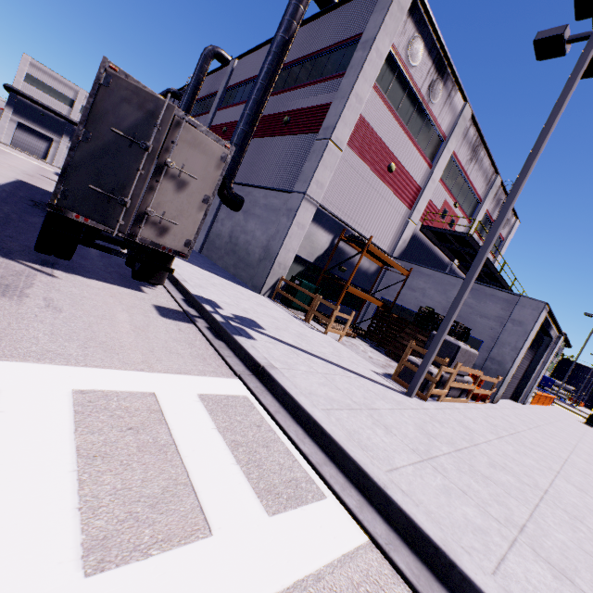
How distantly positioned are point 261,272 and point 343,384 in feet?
27.5

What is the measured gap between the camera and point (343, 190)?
47.6 ft

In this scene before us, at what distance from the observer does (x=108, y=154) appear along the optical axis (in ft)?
17.8

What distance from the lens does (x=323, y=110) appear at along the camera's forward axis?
45.8 feet

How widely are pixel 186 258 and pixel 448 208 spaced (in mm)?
19708

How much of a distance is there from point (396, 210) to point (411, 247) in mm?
3467

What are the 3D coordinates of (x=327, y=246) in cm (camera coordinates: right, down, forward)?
(159, -259, 1519)

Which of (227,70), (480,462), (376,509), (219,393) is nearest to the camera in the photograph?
(376,509)

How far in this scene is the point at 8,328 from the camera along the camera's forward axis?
356cm

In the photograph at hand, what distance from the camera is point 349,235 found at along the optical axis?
14.7 metres

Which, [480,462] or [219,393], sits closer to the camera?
[219,393]

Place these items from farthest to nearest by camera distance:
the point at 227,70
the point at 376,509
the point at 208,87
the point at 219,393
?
the point at 208,87, the point at 227,70, the point at 219,393, the point at 376,509

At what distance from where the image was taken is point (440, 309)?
51.7 feet

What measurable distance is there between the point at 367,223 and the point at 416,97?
676cm

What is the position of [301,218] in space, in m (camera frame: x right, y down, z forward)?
(0.23, -3.53, 13.36)

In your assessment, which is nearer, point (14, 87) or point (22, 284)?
point (22, 284)

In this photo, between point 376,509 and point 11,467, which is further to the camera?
point 376,509

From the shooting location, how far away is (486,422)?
897cm

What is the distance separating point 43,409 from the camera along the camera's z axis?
8.77ft

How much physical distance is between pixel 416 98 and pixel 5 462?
1942 cm

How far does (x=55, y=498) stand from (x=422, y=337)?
45.1 ft

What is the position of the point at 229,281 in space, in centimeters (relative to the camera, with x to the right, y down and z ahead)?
(-301, -69, 1329)

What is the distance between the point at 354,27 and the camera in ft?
45.8
